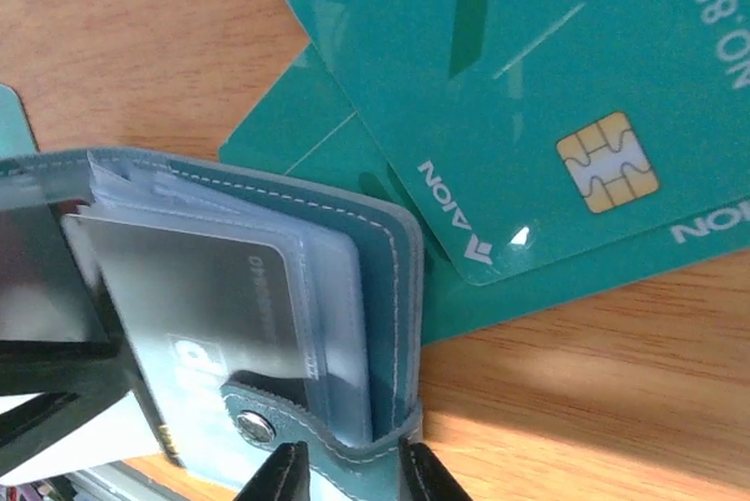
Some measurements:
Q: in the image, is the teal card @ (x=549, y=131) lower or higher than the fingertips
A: higher
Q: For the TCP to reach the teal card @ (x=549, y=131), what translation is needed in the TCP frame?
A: right by 0.025 m, up by 0.064 m and back by 0.006 m
